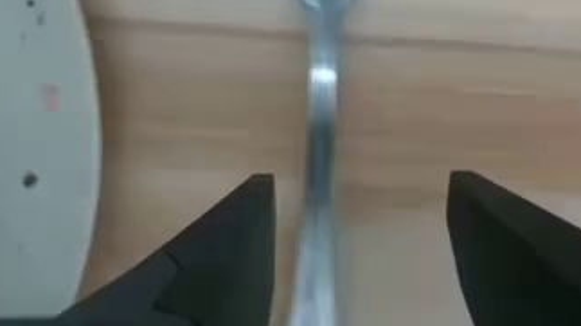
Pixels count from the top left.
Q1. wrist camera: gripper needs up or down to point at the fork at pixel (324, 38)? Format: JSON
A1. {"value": "up"}

